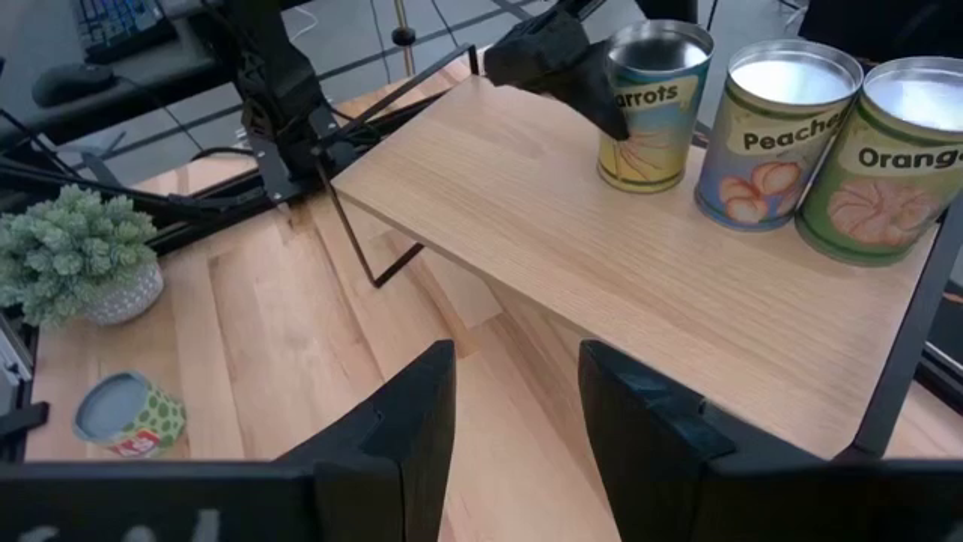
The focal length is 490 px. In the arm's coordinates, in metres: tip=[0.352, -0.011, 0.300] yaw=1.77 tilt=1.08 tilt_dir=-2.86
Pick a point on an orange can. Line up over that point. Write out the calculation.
Orange can: pixel (890, 158)
Spot straight below the gripper: below the picture
Offset right in the picture ≈ 0.187 m
Offset up in the picture ≈ 0.148 m
Picture right, in the arm's axes = (cos(yaw), sin(yaw)) = (cos(1.77), sin(1.77)) = (-0.198, 0.980)
Picture up, in the arm's axes = (-sin(yaw), cos(yaw)) = (-0.980, -0.198)
Move = offset right * picture right + offset up * picture up = 0.187 * (-0.198, 0.980) + 0.148 * (-0.980, -0.198) = (-0.182, 0.154) m
Target = tip + move = (0.352, -0.011) + (-0.182, 0.154) = (0.170, 0.143) m
Distance to move = sqrt((-0.182)^2 + 0.154^2) = 0.238 m
Lined up already (within 0.02 m)? 0.238 >= 0.02, so no
